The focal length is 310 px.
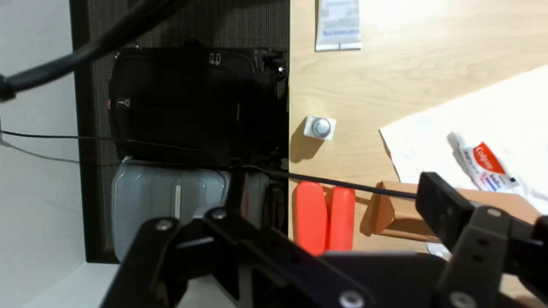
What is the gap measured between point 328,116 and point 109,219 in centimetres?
112.3

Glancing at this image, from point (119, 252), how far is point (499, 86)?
1.11m

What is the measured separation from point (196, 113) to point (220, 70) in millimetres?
147

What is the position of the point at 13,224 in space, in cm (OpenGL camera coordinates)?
(-73.8, -19.7, -88.5)

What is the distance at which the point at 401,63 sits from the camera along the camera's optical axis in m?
0.37

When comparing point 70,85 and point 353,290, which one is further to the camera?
point 70,85

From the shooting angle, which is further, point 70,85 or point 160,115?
point 70,85

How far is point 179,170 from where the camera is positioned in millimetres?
1034

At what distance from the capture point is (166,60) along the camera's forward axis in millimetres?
959

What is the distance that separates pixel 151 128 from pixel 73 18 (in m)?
0.52

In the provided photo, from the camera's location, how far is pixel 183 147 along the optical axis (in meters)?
0.96

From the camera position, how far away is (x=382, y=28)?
1.212 feet

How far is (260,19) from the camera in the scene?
44.26 inches

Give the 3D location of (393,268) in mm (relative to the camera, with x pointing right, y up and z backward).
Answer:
(34, -33, -91)

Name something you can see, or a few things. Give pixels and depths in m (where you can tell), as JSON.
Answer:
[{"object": "black cable", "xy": [359, 186]}, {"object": "light wooden desk", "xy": [342, 86], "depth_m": 0.378}]

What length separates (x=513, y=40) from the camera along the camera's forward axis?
36.2 cm

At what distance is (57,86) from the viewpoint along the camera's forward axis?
1.05 metres
